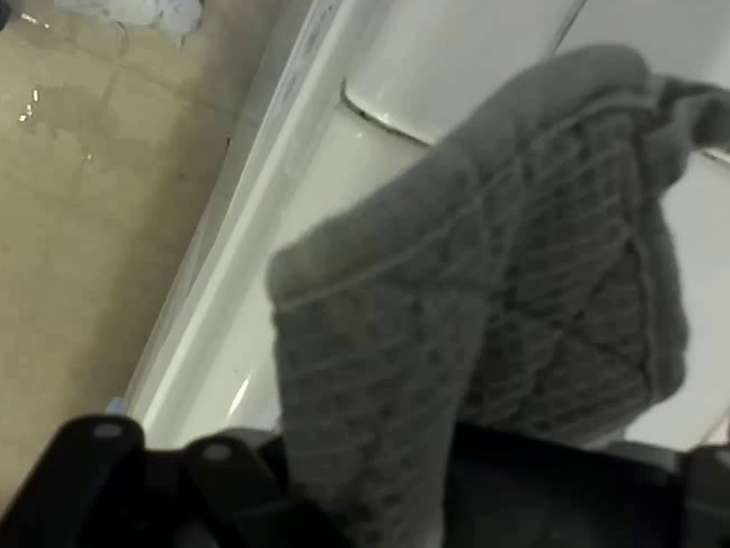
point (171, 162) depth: 126.1cm
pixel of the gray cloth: (456, 286)
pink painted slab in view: no
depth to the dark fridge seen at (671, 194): dark fridge not found
